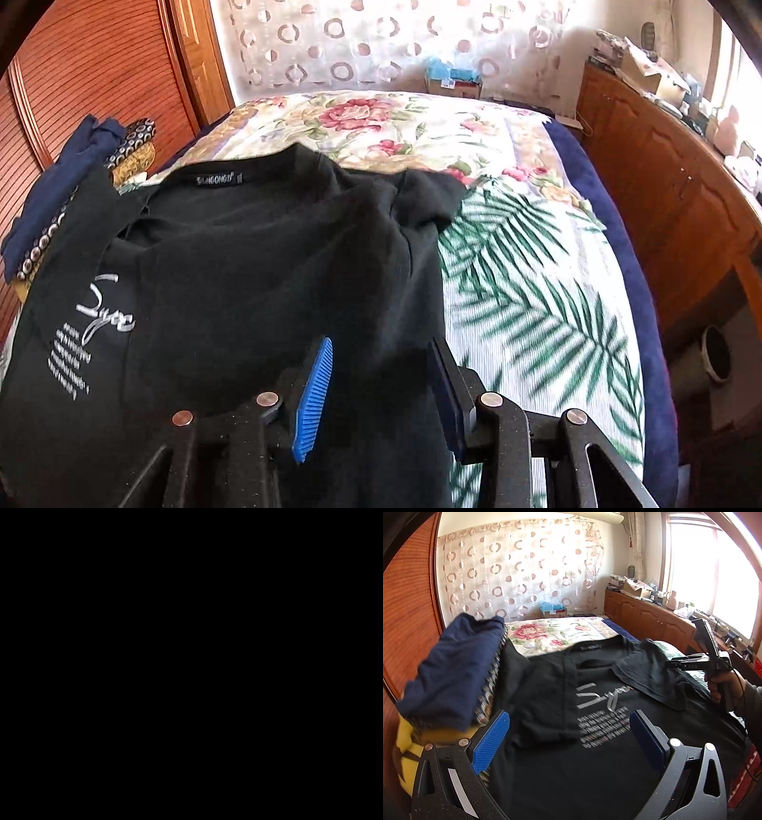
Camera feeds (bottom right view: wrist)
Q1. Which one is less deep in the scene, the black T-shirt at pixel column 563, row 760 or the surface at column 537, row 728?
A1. The black T-shirt at pixel column 563, row 760

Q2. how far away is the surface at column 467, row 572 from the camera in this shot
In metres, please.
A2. Around 1.212 m

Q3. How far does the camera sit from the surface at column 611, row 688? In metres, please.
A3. Around 0.265 m

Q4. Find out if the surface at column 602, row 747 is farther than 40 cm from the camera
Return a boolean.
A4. False

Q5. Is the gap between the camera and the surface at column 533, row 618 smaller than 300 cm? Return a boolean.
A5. True

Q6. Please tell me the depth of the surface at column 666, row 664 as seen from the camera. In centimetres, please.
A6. Around 30.6 cm

